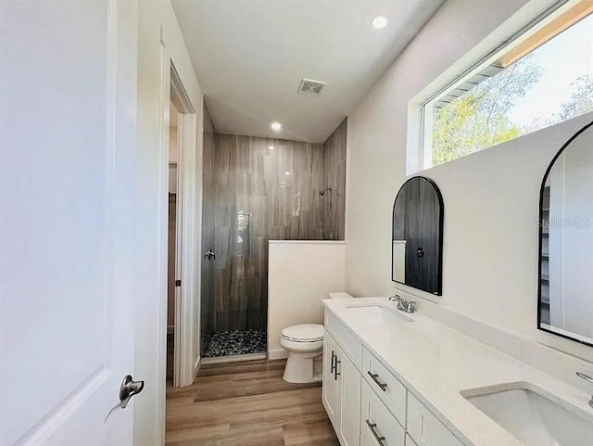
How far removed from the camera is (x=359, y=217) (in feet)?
8.60

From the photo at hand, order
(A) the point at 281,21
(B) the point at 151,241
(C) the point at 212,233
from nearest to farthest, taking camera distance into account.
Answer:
1. (B) the point at 151,241
2. (A) the point at 281,21
3. (C) the point at 212,233

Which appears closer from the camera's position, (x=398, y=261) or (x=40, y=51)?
(x=40, y=51)

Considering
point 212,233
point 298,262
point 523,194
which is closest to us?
point 523,194

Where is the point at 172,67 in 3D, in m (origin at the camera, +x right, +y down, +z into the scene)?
(-0.78, -0.98, 1.67)

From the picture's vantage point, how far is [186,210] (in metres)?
2.28

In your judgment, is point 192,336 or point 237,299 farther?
point 237,299

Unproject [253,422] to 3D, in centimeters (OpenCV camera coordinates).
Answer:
(-30, 140, 187)

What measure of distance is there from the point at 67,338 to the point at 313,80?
238 centimetres

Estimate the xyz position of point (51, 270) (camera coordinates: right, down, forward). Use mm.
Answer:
(-447, 86, 484)

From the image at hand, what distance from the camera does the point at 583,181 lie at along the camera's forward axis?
908mm

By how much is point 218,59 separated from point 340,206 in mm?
1871

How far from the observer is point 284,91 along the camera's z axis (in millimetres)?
2520

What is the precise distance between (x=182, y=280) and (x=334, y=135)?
98.3 inches

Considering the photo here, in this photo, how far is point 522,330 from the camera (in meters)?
1.09

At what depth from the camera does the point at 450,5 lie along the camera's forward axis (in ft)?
4.79

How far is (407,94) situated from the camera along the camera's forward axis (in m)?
1.88

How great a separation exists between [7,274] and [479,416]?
1100mm

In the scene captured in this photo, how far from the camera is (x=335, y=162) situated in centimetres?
336

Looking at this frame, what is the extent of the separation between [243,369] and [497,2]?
3.15 metres

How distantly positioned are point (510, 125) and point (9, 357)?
1.79 metres

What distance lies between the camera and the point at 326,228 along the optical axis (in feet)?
11.8

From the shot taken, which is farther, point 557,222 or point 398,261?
point 398,261
